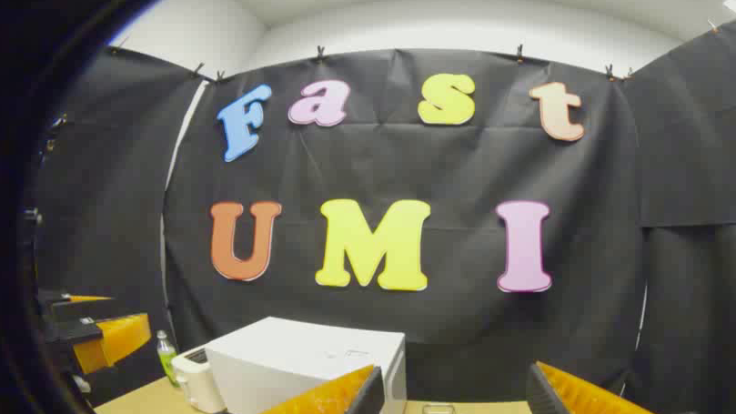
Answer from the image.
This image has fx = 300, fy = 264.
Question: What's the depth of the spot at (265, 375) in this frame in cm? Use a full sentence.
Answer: The spot at (265, 375) has a depth from the camera of 45.6cm.

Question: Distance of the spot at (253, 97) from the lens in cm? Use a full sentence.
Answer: The spot at (253, 97) lies at roughly 103.2cm from the camera.

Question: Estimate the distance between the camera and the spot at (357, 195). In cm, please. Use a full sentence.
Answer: The spot at (357, 195) sits 93.2cm from the camera.

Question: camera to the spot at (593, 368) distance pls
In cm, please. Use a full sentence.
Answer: The spot at (593, 368) lies at roughly 57.1cm from the camera.

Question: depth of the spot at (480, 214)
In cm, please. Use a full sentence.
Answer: The spot at (480, 214) has a depth from the camera of 81.2cm.

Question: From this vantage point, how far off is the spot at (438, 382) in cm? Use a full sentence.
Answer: The image puts the spot at (438, 382) at a depth of 73.2cm.

